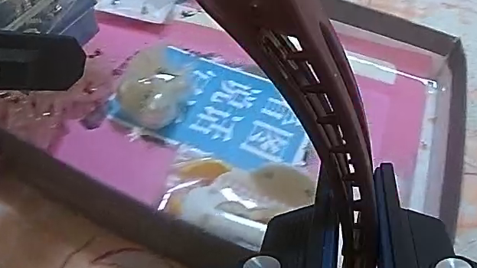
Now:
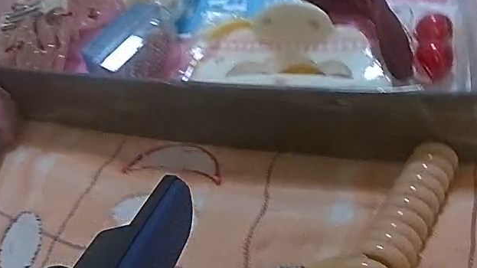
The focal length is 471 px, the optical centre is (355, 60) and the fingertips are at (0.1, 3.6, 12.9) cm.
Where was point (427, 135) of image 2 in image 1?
out of view
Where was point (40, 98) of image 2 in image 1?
[26, 164]
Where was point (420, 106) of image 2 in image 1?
out of view
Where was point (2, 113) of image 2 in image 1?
out of view
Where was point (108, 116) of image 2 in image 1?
[86, 206]
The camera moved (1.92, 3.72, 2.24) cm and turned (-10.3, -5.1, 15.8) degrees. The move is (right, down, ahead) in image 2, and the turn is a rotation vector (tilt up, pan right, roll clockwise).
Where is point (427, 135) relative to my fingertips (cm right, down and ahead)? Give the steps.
Same point in image 1: out of view, so can't triangulate
Depth ≈ 16.3 cm
Right of the camera = (x − centre x) × depth / focal length = (427 − 355) × 16.3 / 471 = 2.5 cm
Down from the camera = (y − centre y) × depth / focal length = (135 − 60) × 16.3 / 471 = 2.6 cm
From the fingertips = (right, down, depth) − fingertips = (2.5, 2.6, 16.3) − (0.1, 3.6, 12.9) = (2.4, -1.0, 3.4) cm
If I closed now, would that point be between the fingertips? no
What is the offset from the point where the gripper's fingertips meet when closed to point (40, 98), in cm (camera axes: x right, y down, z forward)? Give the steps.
Same point in image 1: (26, 164)
Lens distortion: large, but it mostly cancels out here
With the camera's turn undone = (26, 164) rotated by (10.3, 5.1, -15.8) degrees = (120, 148)
Parallax in x = 120 − 40 = 80 px
Pixels from centre = 120 − 355 = -235 px
Depth = (focal length × move right − pixels from centre × move ahead) / parallax = (471 × 1.92 − (-235) × 2.24) / 80 = (904.32 − (-526.4)) / 80 = 1430.72 / 80 = 17.9 cm
Right of the camera ≈ -14.3 cm
Down from the camera ≈ 1.7 cm
From the fingertips = (right, down, depth) − fingertips = (-14.3, 1.7, 17.9) − (0.1, 3.6, 12.9) = (-14.4, -1.9, 5.0) cm
If I closed now, would that point be between the fingertips? no
